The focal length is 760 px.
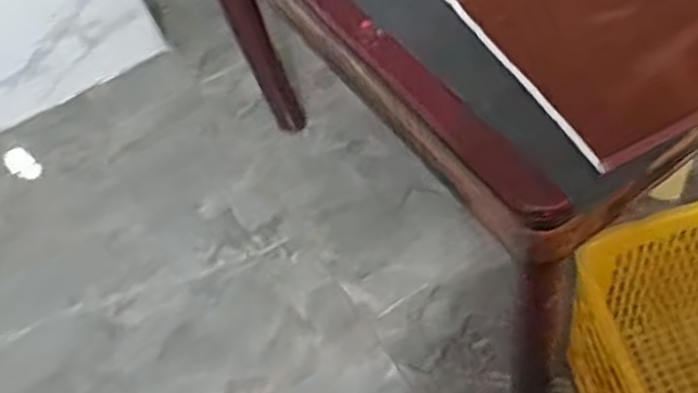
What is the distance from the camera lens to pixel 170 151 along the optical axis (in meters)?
1.902

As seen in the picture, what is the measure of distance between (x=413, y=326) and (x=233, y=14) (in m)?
0.734

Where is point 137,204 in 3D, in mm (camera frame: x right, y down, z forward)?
(-456, 17, 1841)

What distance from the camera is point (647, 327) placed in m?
1.396

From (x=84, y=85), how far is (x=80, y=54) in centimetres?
7.5

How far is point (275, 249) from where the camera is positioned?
1.714 meters

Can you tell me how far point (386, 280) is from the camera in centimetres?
163.2

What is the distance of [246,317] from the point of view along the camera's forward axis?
1.647 meters

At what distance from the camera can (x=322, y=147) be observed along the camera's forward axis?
5.984 ft

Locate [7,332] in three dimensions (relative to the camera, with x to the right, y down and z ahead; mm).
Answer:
(-657, 270, 1693)

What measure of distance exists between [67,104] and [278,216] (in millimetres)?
669

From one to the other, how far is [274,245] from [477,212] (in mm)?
909

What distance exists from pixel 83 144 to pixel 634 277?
1.426 m

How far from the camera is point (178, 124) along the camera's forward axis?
77.41 inches

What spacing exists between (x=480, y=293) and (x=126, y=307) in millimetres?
730

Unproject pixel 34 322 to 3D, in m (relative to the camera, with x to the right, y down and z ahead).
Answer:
(-0.613, 0.254, 1.705)

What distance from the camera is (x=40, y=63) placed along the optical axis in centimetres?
202.4

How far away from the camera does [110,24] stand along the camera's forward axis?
6.810 feet
